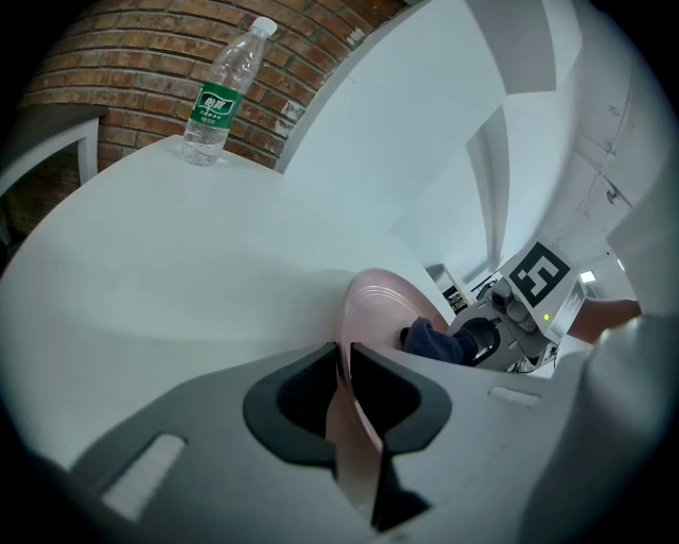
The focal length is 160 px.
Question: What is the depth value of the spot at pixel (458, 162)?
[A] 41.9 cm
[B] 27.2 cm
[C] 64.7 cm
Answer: [C] 64.7 cm

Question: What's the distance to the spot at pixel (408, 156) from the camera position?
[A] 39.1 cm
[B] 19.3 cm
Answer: [A] 39.1 cm

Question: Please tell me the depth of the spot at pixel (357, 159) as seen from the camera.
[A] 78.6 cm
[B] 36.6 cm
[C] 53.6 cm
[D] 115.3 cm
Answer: [B] 36.6 cm

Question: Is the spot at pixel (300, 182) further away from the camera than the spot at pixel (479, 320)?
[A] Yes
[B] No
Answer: [A] Yes

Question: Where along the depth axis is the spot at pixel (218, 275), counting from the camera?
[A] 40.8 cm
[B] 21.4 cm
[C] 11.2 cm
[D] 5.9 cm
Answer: [C] 11.2 cm

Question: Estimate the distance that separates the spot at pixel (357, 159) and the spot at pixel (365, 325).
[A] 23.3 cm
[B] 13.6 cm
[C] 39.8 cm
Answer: [C] 39.8 cm

